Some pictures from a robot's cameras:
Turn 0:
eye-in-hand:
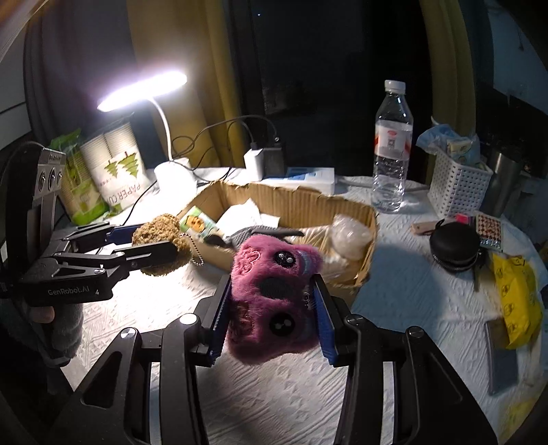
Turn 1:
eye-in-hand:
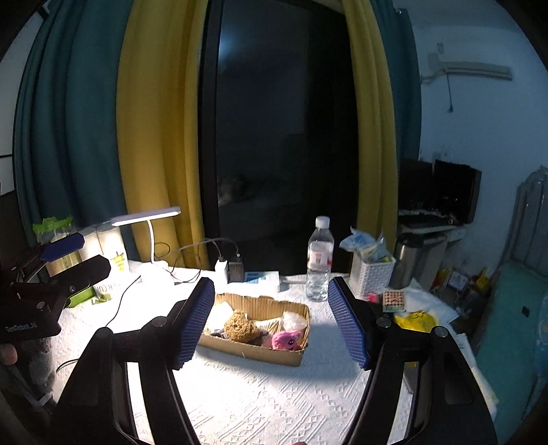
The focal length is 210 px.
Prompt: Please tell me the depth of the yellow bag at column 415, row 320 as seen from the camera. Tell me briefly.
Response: 35.3 cm from the camera.

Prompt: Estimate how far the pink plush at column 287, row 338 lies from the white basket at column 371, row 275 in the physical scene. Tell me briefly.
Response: Around 29.0 cm.

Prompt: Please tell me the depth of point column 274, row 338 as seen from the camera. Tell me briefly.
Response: The depth is 33.7 cm.

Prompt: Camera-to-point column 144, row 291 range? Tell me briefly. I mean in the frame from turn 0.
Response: I'd estimate 26.4 cm.

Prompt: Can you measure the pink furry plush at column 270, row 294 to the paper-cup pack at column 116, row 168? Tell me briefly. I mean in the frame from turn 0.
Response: Approximately 50.2 cm.

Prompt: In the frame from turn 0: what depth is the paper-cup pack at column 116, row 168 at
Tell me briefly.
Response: The depth is 39.2 cm.

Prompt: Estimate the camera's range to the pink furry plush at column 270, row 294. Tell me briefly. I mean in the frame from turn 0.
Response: About 9.9 cm.

